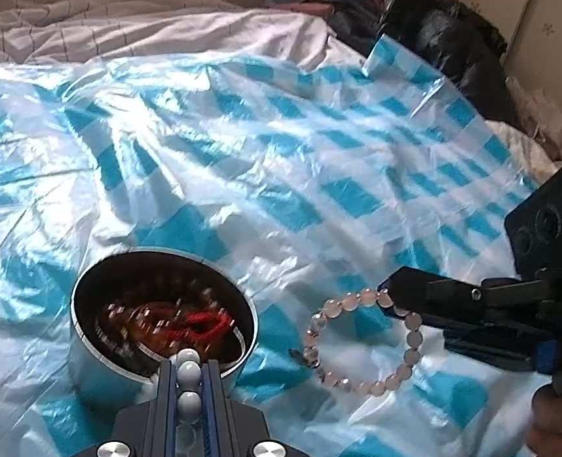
### Is there a round metal tin in view? Answer yes or no.
yes

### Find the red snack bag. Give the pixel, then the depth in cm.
red snack bag not visible

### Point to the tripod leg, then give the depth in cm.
can't see any tripod leg

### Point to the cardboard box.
not in the image

